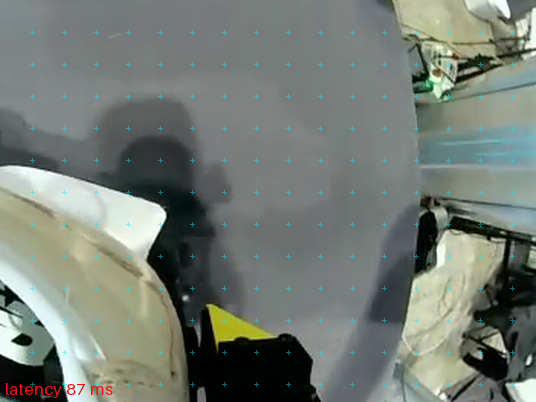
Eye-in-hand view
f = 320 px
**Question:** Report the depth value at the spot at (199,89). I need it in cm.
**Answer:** Looking through the camera, the spot at (199,89) is about 29 centimeters away.

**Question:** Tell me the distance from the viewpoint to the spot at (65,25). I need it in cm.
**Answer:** The camera is separated from the spot at (65,25) by 24 centimeters.

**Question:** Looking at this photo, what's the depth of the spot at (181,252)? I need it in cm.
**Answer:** Relative to the camera, the spot at (181,252) sits at a depth of 30 centimeters.

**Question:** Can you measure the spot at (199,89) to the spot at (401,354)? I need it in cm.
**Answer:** The distance separating the spot at (199,89) and the spot at (401,354) is roughly 173 centimeters.

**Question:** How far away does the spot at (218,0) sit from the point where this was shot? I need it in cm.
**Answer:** The distance from the camera to the spot at (218,0) is 29 centimeters.

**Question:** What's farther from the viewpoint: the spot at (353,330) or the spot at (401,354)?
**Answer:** For the spot at (353,330) versus the spot at (401,354), the deeper object is the spot at (401,354).

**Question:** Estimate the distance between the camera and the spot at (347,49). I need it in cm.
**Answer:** In this image, the depth of the spot at (347,49) is roughly 35 centimeters.

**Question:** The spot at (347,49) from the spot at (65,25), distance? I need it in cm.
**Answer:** Taking depth into account, the spot at (347,49) and the spot at (65,25) are 31 centimeters apart.

